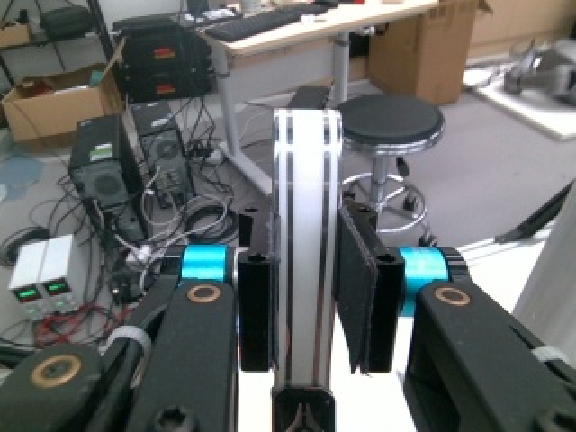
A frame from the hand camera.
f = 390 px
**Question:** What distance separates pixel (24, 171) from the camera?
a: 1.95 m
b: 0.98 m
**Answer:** a

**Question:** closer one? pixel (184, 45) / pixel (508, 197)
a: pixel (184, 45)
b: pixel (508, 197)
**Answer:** b

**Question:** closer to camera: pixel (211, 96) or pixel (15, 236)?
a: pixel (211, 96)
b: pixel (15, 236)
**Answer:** b

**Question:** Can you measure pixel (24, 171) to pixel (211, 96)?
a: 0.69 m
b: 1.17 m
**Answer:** b

